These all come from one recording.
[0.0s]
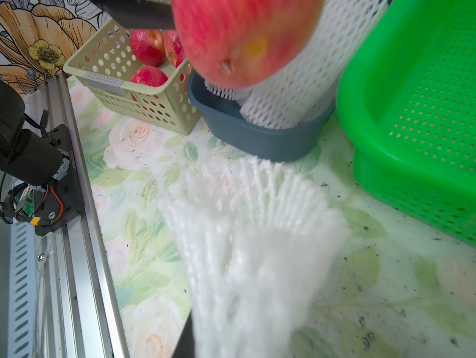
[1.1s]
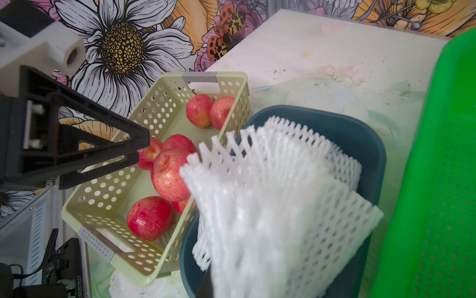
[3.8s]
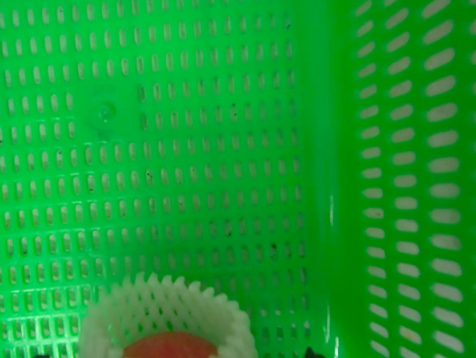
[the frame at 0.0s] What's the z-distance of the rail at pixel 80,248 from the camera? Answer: Maybe 0.233 m.
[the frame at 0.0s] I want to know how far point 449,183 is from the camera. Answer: I'd estimate 0.111 m.
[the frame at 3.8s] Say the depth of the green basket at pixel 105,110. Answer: Depth: 0.131 m.
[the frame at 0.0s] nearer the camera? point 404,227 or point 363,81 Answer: The nearer one is point 363,81.
